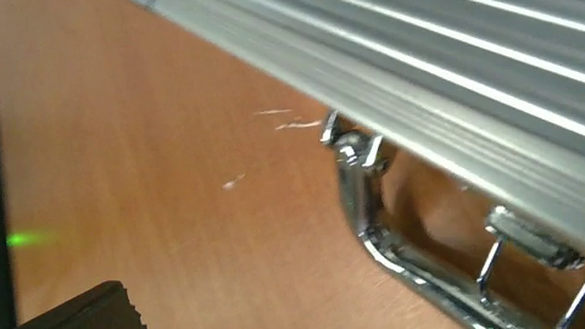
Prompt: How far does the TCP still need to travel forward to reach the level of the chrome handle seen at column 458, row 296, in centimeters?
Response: 1.5 centimeters

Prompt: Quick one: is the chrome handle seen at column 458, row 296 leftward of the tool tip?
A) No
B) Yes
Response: A) No

